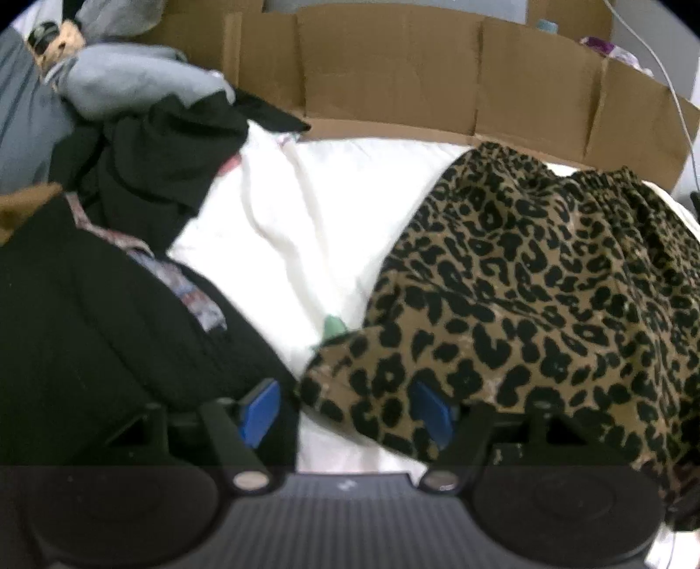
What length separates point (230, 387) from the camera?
16.3 cm

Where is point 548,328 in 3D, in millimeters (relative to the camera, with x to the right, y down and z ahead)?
(131, 13, 181)

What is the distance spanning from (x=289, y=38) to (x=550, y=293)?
0.56m

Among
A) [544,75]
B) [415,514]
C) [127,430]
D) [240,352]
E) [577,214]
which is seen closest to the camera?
[415,514]

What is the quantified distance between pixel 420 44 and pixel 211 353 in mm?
526

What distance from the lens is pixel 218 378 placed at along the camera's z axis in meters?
0.16

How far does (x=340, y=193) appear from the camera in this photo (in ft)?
1.01

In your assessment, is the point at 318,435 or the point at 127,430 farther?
the point at 318,435

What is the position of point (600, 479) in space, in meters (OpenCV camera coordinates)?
(0.056, 0.038, 0.047)

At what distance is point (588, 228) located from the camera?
0.23 m

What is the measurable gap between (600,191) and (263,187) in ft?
1.25

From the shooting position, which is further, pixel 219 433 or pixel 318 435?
pixel 318 435

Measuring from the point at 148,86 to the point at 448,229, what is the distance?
1.201ft

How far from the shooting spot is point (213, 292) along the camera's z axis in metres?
0.21

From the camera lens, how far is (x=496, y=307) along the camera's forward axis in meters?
0.19

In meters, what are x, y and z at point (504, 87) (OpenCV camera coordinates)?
(0.253, -0.358, 0.386)

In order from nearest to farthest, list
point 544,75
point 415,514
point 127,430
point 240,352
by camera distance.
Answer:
point 415,514 < point 127,430 < point 240,352 < point 544,75

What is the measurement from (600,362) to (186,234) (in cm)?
34.6

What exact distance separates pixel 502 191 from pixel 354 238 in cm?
14.9

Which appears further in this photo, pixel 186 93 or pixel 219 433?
pixel 186 93

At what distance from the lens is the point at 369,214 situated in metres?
0.29

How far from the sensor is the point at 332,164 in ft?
1.12

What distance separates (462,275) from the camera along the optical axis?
230 mm
